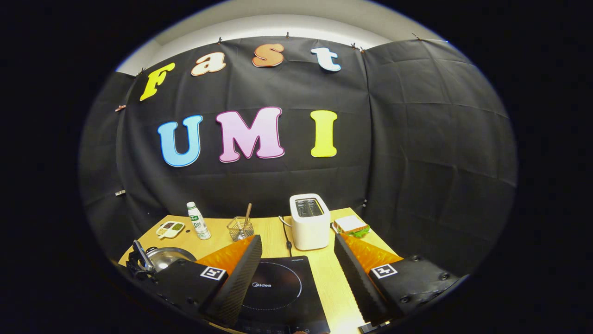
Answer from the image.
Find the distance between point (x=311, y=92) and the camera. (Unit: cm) 80.9 cm or so.
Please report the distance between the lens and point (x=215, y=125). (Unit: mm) Its depth is about 736 mm.
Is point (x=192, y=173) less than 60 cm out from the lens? no
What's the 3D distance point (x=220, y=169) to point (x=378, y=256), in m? About 0.884 m, straight-line.
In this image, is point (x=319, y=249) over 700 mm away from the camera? no
